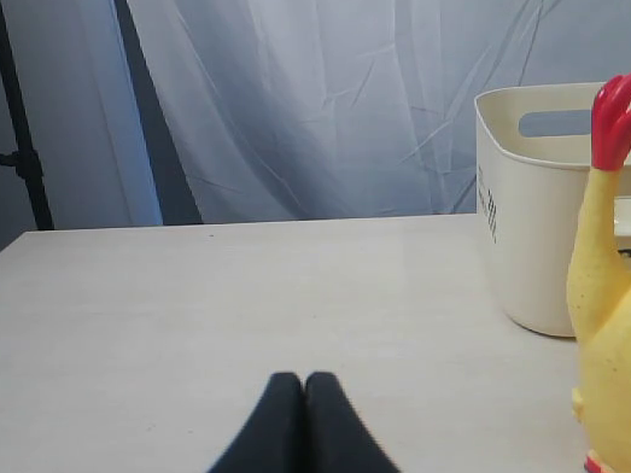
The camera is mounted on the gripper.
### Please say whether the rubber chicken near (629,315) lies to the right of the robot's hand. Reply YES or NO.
YES

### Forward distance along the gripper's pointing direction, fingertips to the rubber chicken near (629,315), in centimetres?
16 centimetres

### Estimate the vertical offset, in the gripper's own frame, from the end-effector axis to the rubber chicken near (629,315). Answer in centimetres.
6 centimetres down

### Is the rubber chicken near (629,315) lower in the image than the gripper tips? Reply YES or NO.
NO

